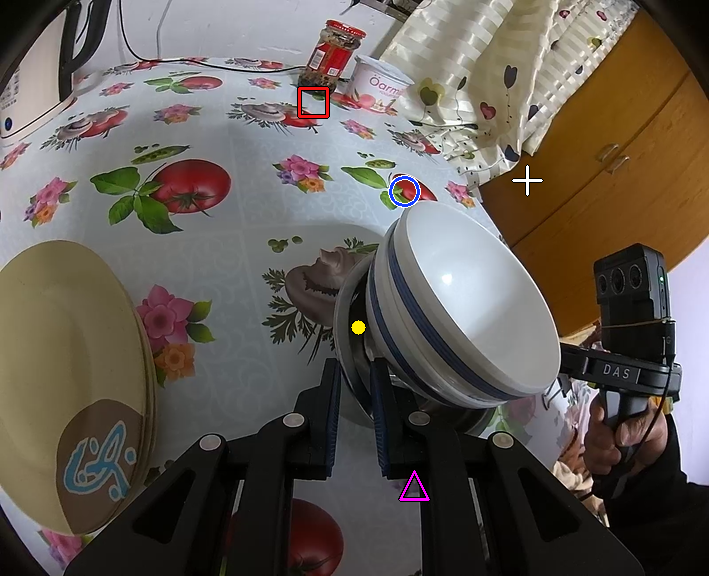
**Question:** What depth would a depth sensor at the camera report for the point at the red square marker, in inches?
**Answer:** 13.2 inches

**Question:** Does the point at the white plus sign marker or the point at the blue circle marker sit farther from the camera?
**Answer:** the point at the white plus sign marker

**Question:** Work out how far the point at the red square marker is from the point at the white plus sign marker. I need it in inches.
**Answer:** 33.5 inches

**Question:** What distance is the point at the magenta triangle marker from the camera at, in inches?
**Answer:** 5.6 inches

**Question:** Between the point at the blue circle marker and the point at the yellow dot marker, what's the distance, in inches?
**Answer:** 8.5 inches

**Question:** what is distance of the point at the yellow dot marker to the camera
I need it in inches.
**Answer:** 5.5 inches

